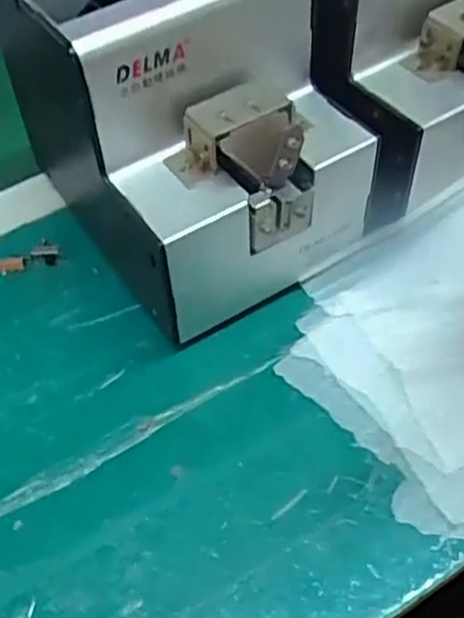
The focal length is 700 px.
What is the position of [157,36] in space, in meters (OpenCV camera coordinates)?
(-0.032, -0.115, 0.301)

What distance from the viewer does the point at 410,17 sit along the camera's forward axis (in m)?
0.386

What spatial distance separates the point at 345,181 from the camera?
1.179 ft

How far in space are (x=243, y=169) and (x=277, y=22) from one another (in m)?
0.076

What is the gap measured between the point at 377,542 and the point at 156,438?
11.3cm

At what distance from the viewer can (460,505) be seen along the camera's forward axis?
1.025 feet

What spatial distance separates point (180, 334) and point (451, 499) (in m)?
0.150

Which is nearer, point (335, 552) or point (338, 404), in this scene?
point (335, 552)

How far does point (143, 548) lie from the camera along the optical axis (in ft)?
1.005

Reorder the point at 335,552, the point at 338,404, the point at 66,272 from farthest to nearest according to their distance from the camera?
the point at 66,272, the point at 338,404, the point at 335,552

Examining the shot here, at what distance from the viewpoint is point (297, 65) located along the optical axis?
0.361 metres

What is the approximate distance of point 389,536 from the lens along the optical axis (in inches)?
12.11

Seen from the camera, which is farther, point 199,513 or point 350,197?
point 350,197

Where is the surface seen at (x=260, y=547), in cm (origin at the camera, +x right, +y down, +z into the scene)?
(1.3, 10.6, 30.7)

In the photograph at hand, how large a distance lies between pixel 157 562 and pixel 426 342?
0.174m

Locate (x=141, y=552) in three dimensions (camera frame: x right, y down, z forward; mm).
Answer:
(-40, 108, 305)

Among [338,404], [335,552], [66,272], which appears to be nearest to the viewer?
[335,552]

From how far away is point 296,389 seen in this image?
35.6 cm

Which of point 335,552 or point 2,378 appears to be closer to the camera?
point 335,552

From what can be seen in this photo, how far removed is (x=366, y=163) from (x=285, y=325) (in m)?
0.093

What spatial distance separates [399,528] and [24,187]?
12.18 inches

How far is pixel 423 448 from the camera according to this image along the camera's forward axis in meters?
0.330

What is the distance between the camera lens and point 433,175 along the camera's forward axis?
0.395 meters
